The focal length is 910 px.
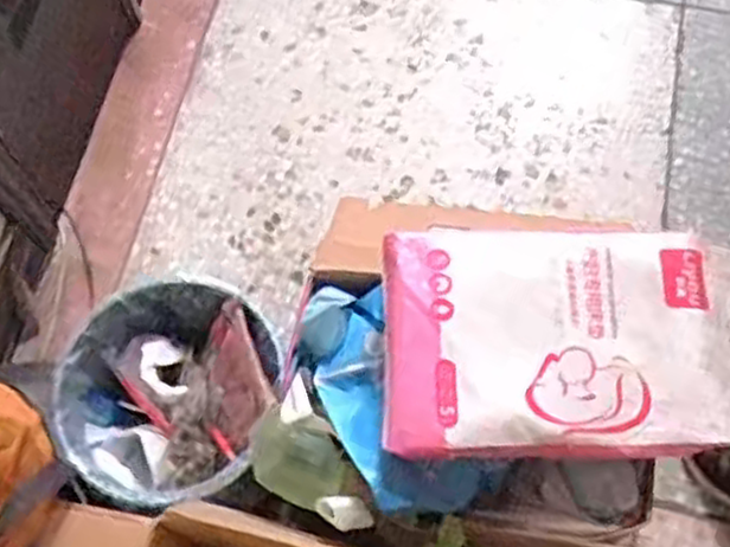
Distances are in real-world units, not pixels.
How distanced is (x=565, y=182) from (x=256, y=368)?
2.030ft

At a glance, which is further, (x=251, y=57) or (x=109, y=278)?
(x=251, y=57)

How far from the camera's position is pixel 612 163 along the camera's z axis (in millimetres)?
1351

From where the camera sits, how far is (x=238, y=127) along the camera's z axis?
4.651 feet

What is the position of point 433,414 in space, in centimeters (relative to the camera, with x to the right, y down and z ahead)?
(6.1, 12.8, 81.9)

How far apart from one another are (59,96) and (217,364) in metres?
0.590

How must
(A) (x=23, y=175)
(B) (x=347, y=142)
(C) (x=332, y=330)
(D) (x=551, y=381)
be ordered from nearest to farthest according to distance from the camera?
(D) (x=551, y=381) < (C) (x=332, y=330) < (A) (x=23, y=175) < (B) (x=347, y=142)

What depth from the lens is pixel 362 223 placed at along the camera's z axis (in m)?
1.126

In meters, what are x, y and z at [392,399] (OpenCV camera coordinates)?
(0.025, 0.114, 0.822)

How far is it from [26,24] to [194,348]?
540 mm

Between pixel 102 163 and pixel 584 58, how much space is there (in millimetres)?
782

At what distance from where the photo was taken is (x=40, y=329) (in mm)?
1238

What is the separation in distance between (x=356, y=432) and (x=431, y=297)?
14.9 cm

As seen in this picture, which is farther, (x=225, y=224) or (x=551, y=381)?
(x=225, y=224)

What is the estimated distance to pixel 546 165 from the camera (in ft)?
4.467

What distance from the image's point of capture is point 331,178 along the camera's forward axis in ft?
4.513

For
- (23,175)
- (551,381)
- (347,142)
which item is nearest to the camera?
(551,381)

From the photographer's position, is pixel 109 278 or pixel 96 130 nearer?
pixel 109 278

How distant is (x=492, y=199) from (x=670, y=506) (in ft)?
1.601

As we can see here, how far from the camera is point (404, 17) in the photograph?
4.903ft

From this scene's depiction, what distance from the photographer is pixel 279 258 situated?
52.36 inches

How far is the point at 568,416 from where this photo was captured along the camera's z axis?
0.822m

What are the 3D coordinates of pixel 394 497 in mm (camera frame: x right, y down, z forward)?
(27, 206, 833)
